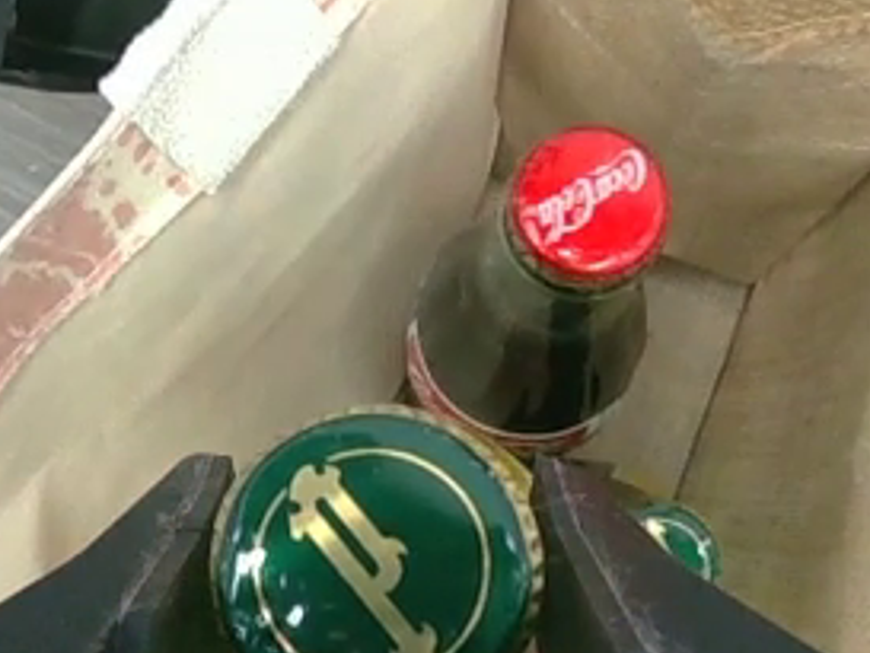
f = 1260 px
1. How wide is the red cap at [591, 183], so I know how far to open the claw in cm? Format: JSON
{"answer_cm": 2.6}
